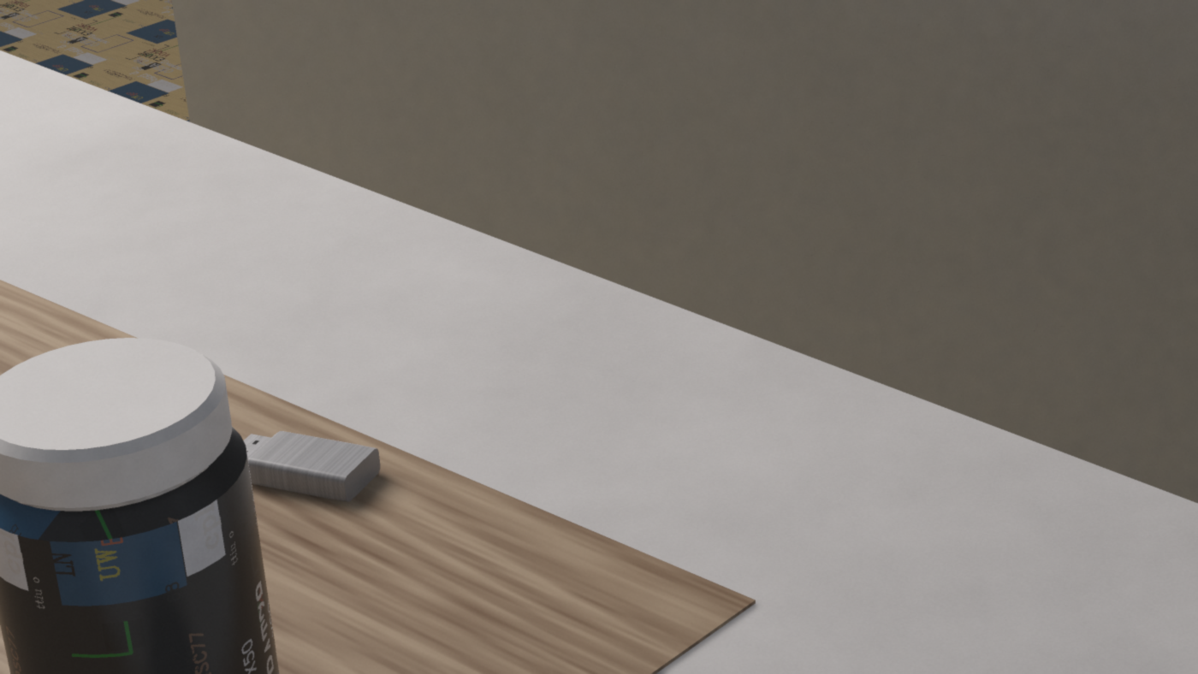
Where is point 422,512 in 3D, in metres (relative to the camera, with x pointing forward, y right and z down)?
(0.651, -0.049, 0.049)

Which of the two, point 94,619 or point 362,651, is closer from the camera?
point 94,619

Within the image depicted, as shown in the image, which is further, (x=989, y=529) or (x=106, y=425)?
(x=989, y=529)

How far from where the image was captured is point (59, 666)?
1.692ft

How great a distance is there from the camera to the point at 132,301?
788mm

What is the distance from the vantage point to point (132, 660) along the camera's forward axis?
51.3cm

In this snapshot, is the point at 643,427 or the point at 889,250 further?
the point at 889,250

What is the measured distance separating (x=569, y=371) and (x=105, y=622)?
0.793 ft

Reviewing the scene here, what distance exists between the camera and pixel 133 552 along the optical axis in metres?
0.50

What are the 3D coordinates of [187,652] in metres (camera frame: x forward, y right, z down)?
(0.517, -0.090, 0.069)

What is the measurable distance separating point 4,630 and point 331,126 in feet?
2.53

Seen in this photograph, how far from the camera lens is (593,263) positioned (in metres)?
1.16

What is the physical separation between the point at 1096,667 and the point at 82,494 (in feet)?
0.80

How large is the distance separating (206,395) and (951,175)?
0.52 m

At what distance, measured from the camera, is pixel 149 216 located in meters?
0.85

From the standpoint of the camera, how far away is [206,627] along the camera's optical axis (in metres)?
0.52

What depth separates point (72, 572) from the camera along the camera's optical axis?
19.78 inches
